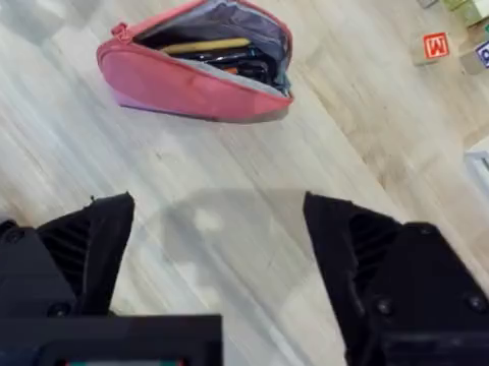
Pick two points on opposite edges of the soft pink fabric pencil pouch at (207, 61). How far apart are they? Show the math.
Actual span ≈ 22.1 cm
Endpoints: (98, 61), (289, 61)
Span in pixels = 289 − 98 = 191 px
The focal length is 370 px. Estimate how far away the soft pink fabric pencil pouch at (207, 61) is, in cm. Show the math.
Distance = focal length × actual span ÷ span in pixels = 370 × 22.1 ÷ 191 = 42.8 cm
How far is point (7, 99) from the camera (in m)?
0.473
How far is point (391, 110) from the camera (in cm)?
49.1
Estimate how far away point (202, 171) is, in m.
0.484
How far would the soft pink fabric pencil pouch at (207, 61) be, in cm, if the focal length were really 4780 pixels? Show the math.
Distance = focal length × actual span ÷ span in pixels = 4780 × 22.1 ÷ 191 = 553.1 cm
